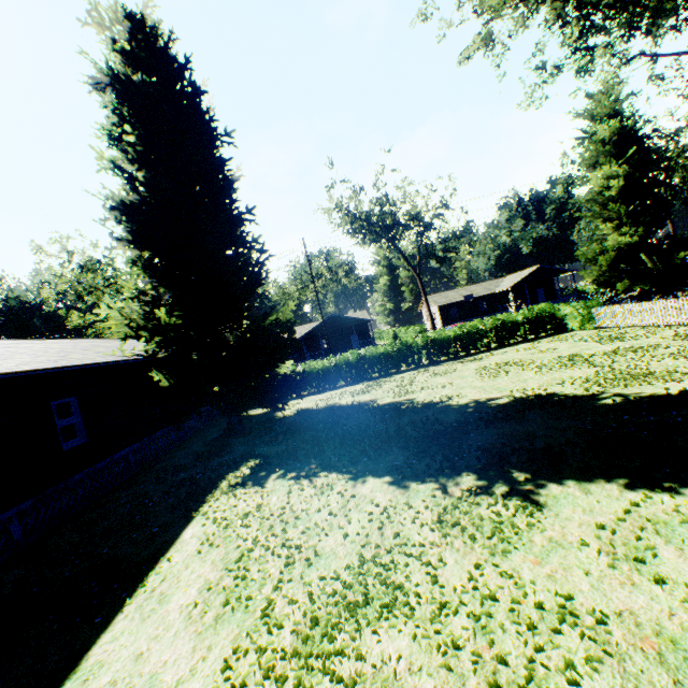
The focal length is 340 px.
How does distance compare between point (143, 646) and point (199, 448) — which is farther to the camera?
point (199, 448)

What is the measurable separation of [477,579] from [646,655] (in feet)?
5.35

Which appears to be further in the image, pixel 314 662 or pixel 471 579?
pixel 471 579

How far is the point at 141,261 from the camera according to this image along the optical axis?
612 inches

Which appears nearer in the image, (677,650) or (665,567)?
(677,650)

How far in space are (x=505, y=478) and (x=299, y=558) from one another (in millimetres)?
4096

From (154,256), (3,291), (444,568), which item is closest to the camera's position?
(444,568)

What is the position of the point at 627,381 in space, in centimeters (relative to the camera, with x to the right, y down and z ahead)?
(853, 112, 1036)

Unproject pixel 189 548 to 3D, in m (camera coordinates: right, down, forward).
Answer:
(-3.11, 4.13, 6.93)

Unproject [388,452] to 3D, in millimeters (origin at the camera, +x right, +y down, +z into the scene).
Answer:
(1238, 2998, 9547)

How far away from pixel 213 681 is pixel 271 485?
5.34m

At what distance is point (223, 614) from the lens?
16.0ft

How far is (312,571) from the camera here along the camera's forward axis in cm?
534

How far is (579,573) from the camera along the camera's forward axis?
13.5 ft

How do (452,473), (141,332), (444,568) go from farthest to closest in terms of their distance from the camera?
1. (141,332)
2. (452,473)
3. (444,568)

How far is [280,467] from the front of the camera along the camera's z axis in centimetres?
1048

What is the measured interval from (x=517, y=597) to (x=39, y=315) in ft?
322

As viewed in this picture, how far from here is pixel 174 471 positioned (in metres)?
12.6

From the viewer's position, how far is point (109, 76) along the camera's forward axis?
48.4 feet

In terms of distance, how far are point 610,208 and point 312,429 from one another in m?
25.7

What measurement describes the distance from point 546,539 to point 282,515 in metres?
4.96

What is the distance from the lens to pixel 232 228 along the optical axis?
15766 millimetres

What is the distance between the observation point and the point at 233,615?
4816 millimetres
